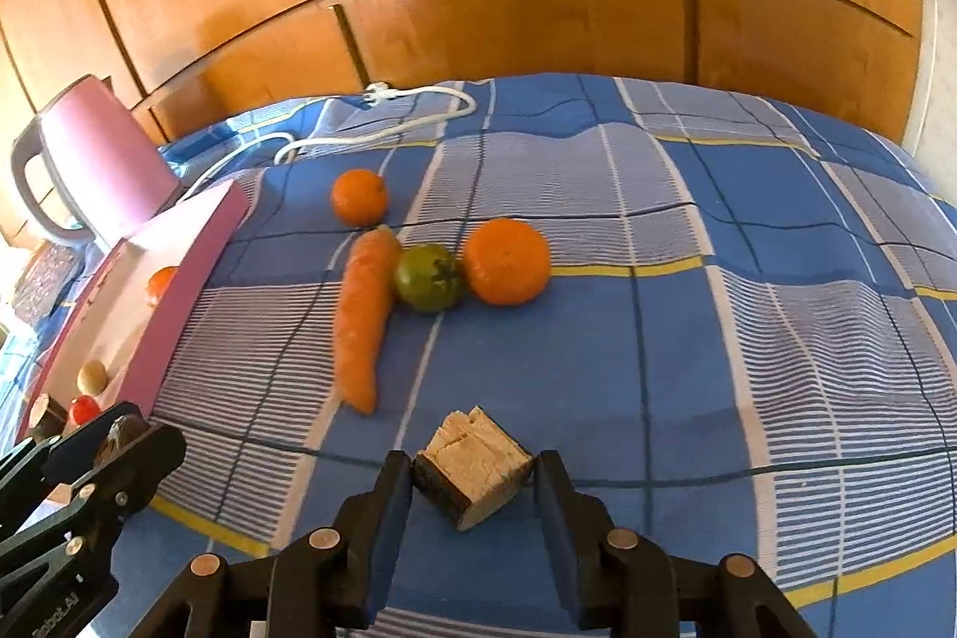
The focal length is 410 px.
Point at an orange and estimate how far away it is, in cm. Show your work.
Location: (504, 256)
Endpoints: (462, 262), (550, 262)
Size in pixels = 550 - 462 = 88 px
Real size ≈ 3.9 cm
Depth = focal length × real size / size in pixels = 410 × 3.9 / 88 = 18.2 cm
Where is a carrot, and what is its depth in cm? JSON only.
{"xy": [365, 304], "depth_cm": 17.9}
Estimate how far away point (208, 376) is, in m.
0.197
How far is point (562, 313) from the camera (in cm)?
17.9
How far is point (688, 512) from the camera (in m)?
0.110
